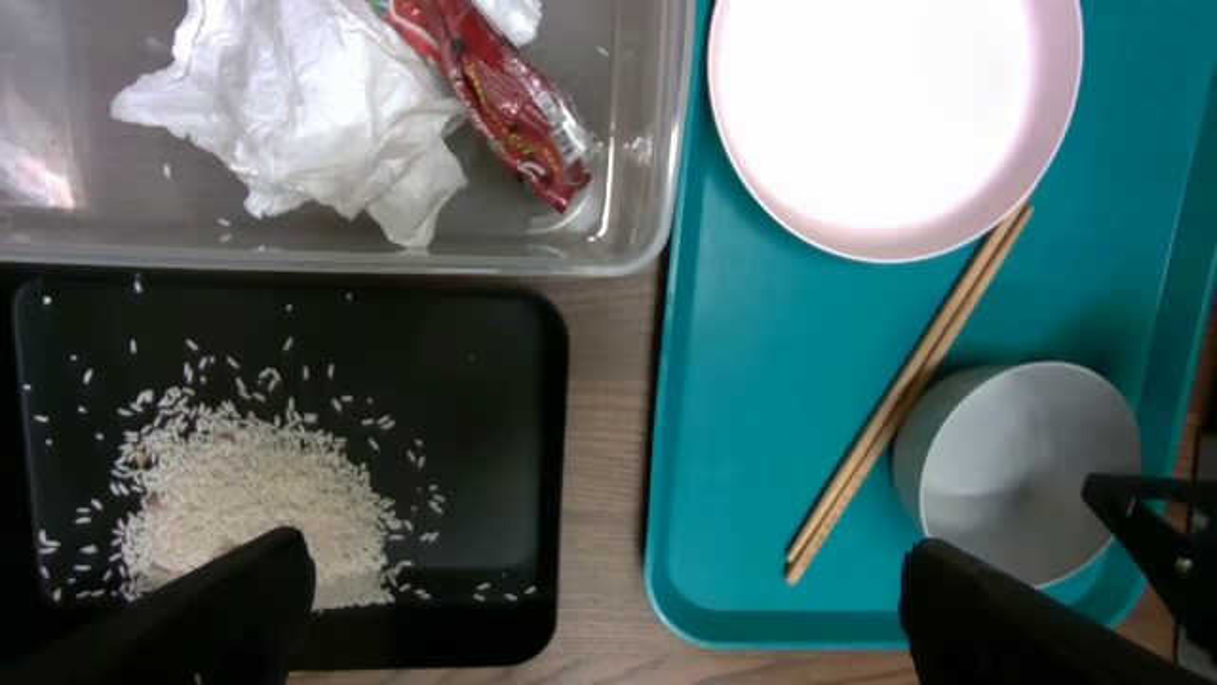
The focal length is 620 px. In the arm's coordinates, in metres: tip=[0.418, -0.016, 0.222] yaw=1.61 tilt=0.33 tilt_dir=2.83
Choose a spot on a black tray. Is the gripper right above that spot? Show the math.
Black tray: pixel (453, 354)
Where the gripper would land: (557, 348)
Error right in the picture ≈ -0.052 m
Error up in the picture ≈ -0.003 m
Picture right, in the arm's axes = (cos(yaw), sin(yaw)) = (cos(1.61), sin(1.61)) = (-0.039, 0.999)
Picture up, in the arm's axes = (-sin(yaw), cos(yaw)) = (-0.999, -0.039)
Move = error right × picture right + error up × picture up = -0.052 × (-0.039, 0.999) + (-0.003) × (-0.999, -0.039) = (0.005, -0.052) m
New position = tip + move = (0.418, -0.016) + (0.005, -0.052) = (0.423, -0.068) m
Length of the move = √(0.005² + (-0.052)²) = 0.052 m
Lined up (within 0.02 m)? 0.052 ≥ 0.02, so no
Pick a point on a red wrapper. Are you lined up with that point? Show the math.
Red wrapper: pixel (521, 113)
Where the gripper would land: (557, 348)
Error right in the picture ≈ -0.016 m
Error up in the picture ≈ 0.108 m
Picture right, in the arm's axes = (cos(yaw), sin(yaw)) = (cos(1.61), sin(1.61)) = (-0.039, 0.999)
Picture up, in the arm's axes = (-sin(yaw), cos(yaw)) = (-0.999, -0.039)
Move = error right × picture right + error up × picture up = -0.016 × (-0.039, 0.999) + 0.108 × (-0.999, -0.039) = (-0.107, -0.020) m
New position = tip + move = (0.418, -0.016) + (-0.107, -0.020) = (0.311, -0.036) m
Length of the move = √((-0.107)² + (-0.020)²) = 0.109 m
Lined up (within 0.02 m)? 0.109 ≥ 0.02, so no
